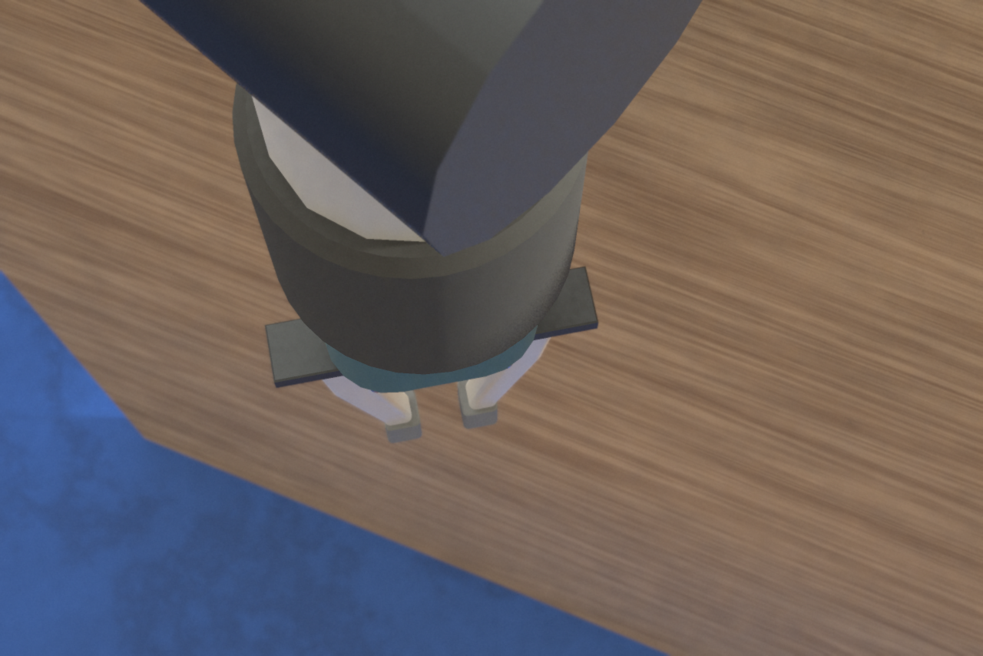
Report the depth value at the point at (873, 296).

21.9 inches

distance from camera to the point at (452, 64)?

8.4 inches

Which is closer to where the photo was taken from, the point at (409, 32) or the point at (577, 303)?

the point at (409, 32)

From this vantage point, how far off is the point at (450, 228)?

9.7 inches

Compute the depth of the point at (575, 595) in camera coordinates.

53.9 inches

